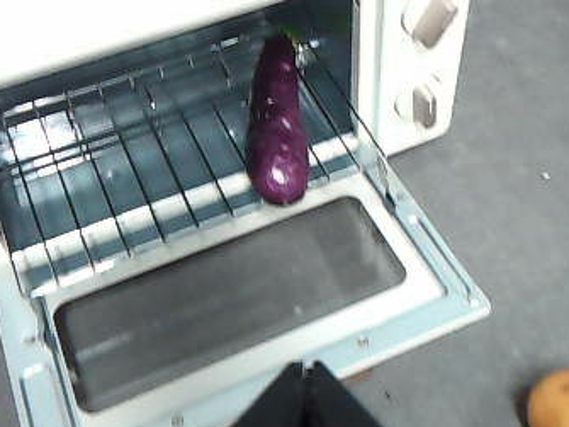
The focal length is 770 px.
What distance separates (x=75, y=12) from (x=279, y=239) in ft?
0.752

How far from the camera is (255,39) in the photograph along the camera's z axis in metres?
0.649

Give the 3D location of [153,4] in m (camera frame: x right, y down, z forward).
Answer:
(-0.071, -0.114, 0.428)

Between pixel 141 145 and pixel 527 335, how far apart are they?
12.37 inches

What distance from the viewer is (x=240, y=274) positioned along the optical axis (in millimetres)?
566

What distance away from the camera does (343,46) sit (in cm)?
53.9

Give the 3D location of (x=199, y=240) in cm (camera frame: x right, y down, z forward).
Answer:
(-5.9, 1.9, 54.1)

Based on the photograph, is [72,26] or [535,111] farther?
[535,111]

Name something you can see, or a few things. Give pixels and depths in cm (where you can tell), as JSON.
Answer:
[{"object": "wire rack", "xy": [148, 136]}, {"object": "oven door", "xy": [233, 301], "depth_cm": 55.2}]

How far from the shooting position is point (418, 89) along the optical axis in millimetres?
536

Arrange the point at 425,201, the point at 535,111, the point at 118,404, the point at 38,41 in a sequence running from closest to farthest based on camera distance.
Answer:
the point at 38,41 → the point at 118,404 → the point at 425,201 → the point at 535,111

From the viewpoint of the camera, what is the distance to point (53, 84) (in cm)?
61.1

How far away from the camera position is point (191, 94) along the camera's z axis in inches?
24.47

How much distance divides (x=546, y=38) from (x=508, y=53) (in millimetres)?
40

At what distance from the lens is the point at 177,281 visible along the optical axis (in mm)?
565

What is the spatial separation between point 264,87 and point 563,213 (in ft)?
0.804

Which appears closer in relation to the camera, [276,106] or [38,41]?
[38,41]

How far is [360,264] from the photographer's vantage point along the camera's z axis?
0.564 metres
